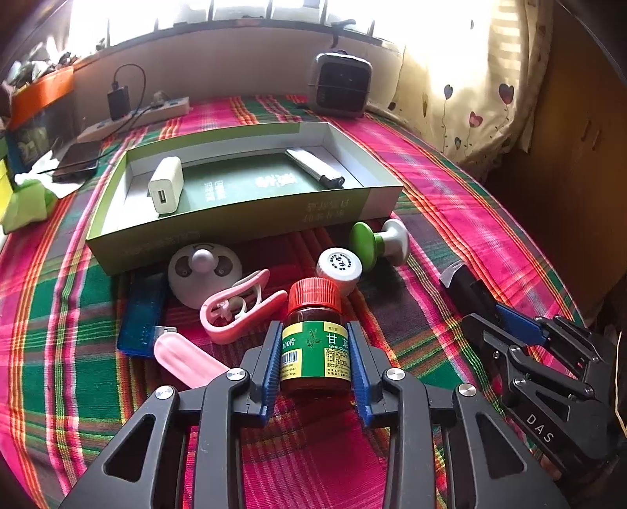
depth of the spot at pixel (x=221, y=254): 13 centimetres.
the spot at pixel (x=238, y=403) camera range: 7 centimetres.
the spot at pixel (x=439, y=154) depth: 38 centimetres.
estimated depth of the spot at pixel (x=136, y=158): 19 centimetres.
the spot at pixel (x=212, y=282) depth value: 12 centimetres.
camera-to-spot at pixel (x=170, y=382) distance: 10 centimetres.
